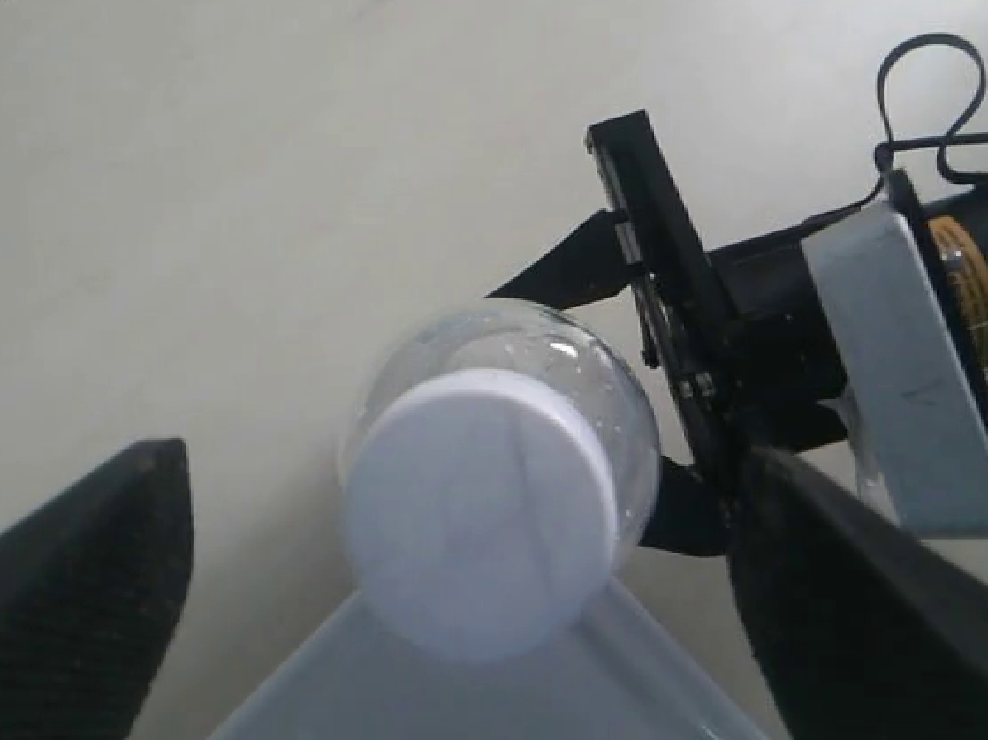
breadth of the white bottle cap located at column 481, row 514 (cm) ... 3.5
